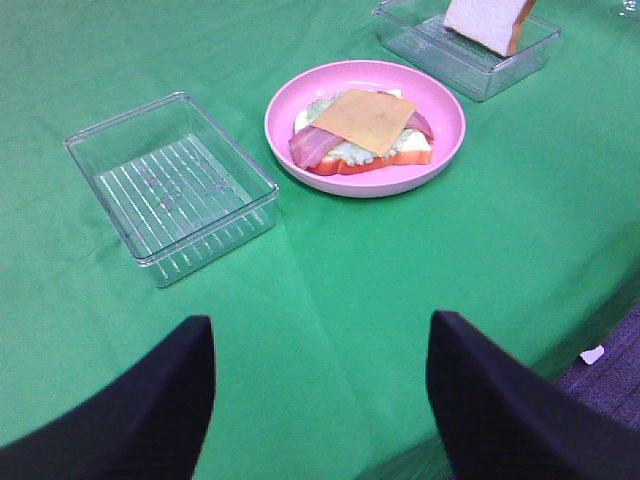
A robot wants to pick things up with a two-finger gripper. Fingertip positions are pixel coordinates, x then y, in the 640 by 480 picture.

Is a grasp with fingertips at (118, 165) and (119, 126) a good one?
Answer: No

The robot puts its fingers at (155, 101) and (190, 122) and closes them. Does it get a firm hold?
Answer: No

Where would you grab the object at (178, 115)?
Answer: [[87, 242], [140, 208]]

